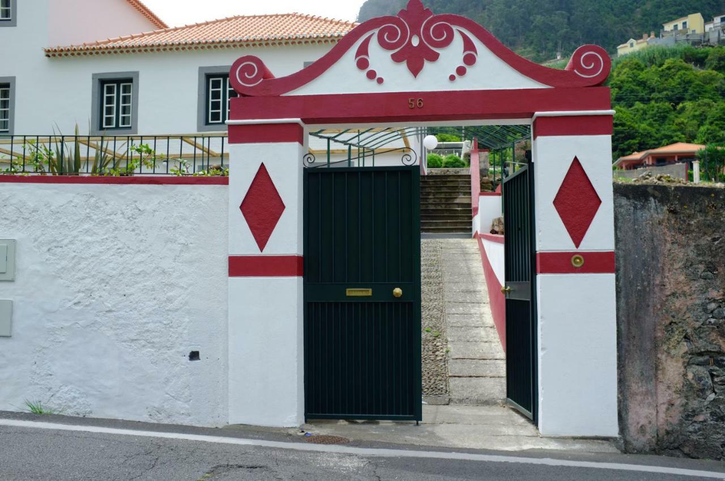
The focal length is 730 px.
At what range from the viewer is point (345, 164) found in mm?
18188

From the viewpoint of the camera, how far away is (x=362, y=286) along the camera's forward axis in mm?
6977

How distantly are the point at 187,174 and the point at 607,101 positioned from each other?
4264 mm

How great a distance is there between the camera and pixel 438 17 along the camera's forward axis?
269 inches

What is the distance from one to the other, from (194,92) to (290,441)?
15.3m

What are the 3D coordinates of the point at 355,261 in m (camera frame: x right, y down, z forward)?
(-0.06, 0.20, 7.02)

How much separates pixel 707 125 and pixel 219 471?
65.6m

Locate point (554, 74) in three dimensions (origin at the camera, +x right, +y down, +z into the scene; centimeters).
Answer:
(178, -153, 673)

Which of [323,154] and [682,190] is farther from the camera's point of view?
[323,154]

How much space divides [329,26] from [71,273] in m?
14.8

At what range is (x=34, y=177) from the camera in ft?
23.7

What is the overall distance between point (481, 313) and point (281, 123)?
515 cm

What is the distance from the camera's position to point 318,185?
23.3ft

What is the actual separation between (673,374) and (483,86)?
3140 millimetres

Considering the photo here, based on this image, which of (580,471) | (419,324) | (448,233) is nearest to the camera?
(580,471)

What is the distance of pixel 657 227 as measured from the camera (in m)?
6.63

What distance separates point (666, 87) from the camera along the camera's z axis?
223ft

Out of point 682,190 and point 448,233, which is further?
point 448,233

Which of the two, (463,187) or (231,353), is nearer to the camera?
(231,353)

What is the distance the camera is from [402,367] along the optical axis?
6945 mm

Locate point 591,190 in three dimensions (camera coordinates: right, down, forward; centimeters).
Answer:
(208, -46, 662)

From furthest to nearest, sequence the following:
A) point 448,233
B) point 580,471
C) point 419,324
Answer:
point 448,233
point 419,324
point 580,471

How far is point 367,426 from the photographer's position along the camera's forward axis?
22.7 ft
